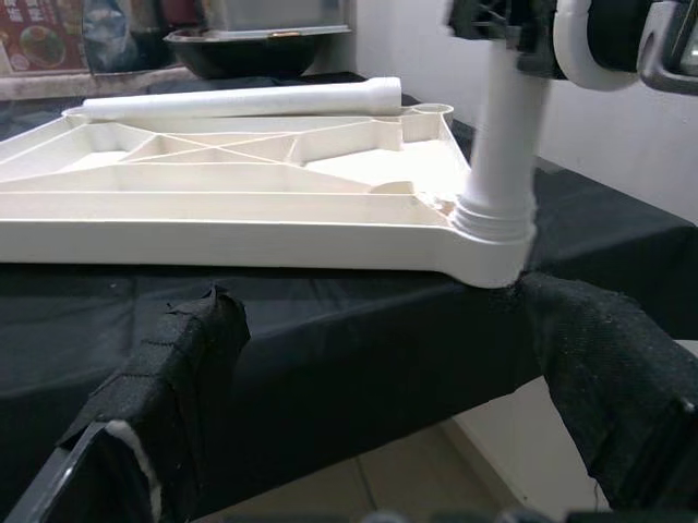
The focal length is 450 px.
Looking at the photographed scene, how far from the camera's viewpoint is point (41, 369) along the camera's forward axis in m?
0.26

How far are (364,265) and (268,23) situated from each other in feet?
2.73

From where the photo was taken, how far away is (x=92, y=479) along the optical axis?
57 mm

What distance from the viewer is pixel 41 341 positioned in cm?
27.7

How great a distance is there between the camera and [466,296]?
1.041ft

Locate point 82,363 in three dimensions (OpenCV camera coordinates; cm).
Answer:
(-16.0, 5.9, 26.2)

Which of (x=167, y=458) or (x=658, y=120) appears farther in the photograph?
(x=658, y=120)

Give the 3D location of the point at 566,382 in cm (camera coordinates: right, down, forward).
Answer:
(4.1, 2.3, 8.4)

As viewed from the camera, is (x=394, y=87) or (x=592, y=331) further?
(x=394, y=87)

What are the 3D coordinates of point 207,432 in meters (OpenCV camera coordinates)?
(-0.026, 0.031, 0.081)

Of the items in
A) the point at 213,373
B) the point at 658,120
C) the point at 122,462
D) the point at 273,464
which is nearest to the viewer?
the point at 122,462

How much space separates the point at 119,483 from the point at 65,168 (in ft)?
1.78

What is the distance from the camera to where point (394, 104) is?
1.792ft

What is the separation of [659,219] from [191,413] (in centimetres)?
46.1

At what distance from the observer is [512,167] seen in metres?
0.27

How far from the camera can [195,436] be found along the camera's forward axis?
0.248ft

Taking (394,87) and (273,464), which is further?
(394,87)

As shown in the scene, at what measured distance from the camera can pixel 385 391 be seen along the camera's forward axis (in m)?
0.32

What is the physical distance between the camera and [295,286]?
0.32 metres

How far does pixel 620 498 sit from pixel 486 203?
234 millimetres

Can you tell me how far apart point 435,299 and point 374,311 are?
0.149ft

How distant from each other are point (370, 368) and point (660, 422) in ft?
0.83

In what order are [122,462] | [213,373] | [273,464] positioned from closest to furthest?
[122,462] → [213,373] → [273,464]
